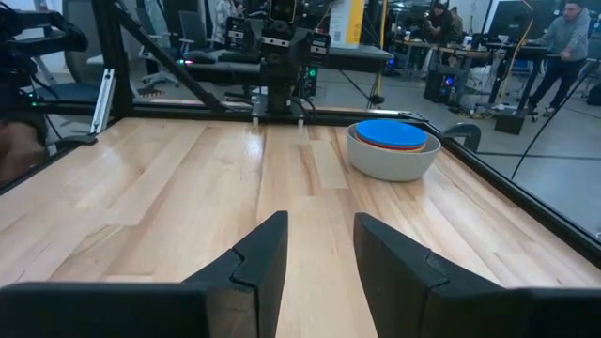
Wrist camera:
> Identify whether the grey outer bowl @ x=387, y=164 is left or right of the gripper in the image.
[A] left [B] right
B
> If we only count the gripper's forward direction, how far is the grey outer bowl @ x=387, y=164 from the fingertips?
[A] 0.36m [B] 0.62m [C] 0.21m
A
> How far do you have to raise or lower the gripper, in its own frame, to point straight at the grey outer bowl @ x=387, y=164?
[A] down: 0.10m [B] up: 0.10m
A
